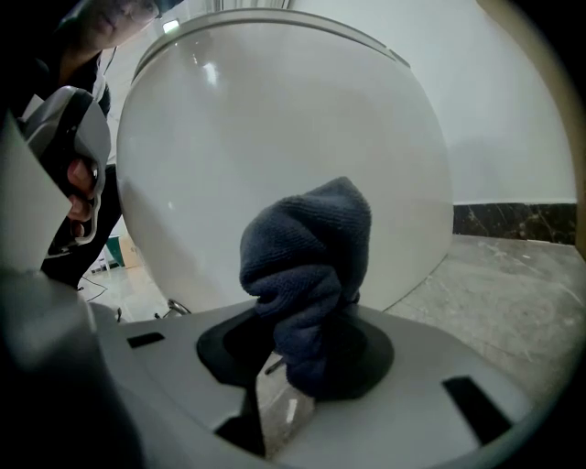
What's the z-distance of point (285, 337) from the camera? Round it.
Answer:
3 in
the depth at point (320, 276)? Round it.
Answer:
3 in
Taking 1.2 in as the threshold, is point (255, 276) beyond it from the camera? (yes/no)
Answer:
yes
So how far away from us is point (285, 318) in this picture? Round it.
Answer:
3 in
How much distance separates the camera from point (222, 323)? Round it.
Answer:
2 in
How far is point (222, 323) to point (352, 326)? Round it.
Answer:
3 in
